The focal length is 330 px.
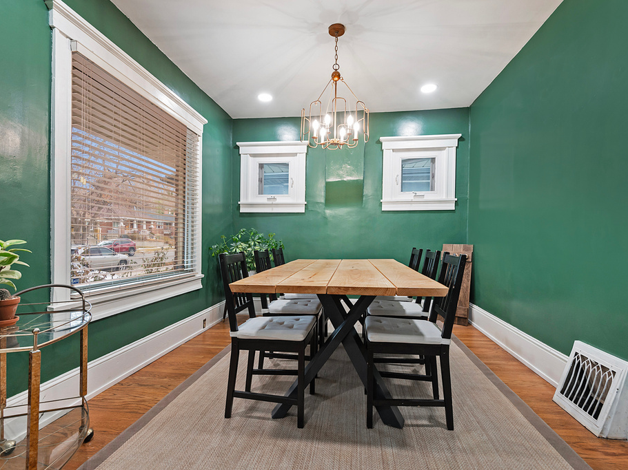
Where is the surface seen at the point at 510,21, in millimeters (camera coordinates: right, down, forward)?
(1459, -1589, 2491)

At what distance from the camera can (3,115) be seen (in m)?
1.57

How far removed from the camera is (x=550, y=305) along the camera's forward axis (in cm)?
239

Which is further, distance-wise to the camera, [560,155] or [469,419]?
[560,155]

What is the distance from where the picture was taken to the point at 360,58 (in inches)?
118

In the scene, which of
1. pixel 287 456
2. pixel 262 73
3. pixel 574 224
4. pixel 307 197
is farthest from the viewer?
pixel 307 197

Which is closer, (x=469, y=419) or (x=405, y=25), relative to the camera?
(x=469, y=419)

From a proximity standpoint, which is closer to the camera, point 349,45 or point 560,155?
point 560,155

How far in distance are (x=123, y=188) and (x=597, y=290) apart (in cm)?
312

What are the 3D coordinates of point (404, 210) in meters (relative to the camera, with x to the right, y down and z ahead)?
(1.15, -0.31, 4.26)

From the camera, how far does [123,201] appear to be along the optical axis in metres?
2.39

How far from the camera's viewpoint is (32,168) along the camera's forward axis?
171 centimetres

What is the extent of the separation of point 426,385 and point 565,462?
2.75 ft

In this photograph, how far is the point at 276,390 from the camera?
2136 millimetres

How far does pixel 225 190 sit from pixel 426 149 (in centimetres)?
260

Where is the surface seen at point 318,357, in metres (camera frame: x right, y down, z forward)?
(0.02, 0.67, 1.83)

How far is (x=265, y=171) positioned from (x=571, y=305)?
3530mm

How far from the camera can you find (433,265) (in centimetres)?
238

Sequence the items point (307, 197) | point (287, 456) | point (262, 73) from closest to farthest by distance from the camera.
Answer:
1. point (287, 456)
2. point (262, 73)
3. point (307, 197)

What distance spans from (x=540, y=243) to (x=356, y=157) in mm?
2376

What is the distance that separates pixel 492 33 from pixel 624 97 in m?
1.24

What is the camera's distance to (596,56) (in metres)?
1.99

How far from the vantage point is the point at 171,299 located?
9.82 ft
